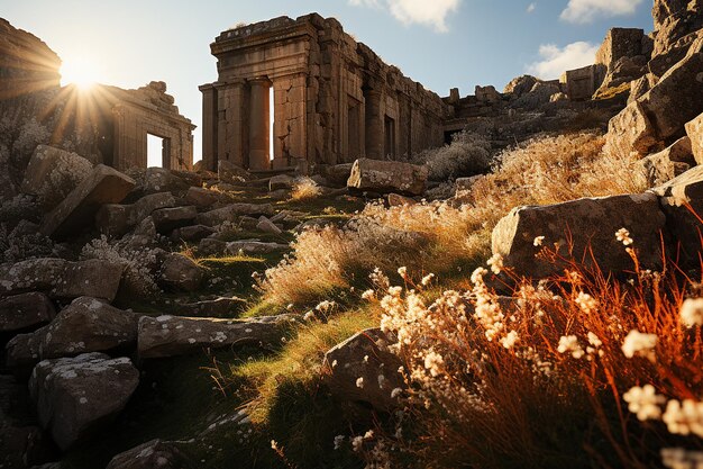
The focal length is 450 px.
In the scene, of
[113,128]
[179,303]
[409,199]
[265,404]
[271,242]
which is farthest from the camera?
[113,128]

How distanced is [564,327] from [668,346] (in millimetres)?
872

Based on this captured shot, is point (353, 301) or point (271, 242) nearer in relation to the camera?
point (353, 301)

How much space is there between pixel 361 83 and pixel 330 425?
20441 mm

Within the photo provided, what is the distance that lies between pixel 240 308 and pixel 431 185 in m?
9.46

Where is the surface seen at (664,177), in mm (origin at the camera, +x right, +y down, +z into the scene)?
(3010, -551, 4344)

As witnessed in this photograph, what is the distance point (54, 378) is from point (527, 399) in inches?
147

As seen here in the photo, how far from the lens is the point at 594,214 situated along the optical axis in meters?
3.49

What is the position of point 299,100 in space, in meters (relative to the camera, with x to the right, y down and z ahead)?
(-2.17, -5.55, 18.75)

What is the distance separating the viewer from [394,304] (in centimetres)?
242

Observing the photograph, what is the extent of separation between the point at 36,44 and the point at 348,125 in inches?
516

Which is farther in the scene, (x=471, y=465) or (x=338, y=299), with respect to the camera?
(x=338, y=299)

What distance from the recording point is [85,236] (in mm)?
9312

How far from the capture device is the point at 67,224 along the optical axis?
9047mm

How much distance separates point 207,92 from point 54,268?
17.3 meters

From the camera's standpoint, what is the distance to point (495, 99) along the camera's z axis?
34438mm

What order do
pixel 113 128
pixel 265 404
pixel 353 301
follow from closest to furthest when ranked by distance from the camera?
pixel 265 404 < pixel 353 301 < pixel 113 128

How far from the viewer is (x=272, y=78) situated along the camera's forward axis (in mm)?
19422

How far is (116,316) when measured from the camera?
190 inches

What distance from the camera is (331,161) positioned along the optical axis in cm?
1934

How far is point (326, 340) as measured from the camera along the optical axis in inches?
140

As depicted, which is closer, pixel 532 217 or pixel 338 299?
pixel 532 217

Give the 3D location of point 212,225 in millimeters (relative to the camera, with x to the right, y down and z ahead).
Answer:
(-3152, -204, 10258)
